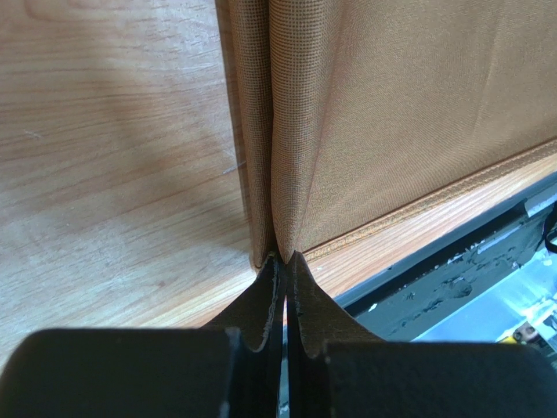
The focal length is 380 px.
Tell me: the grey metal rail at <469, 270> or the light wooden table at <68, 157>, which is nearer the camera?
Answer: the light wooden table
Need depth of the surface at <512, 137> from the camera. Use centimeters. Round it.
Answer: about 20cm
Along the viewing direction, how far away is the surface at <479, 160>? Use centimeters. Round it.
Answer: about 19cm
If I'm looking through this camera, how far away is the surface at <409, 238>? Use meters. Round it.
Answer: about 0.22m
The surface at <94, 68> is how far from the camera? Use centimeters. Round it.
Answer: about 8cm
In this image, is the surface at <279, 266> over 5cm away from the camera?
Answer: yes
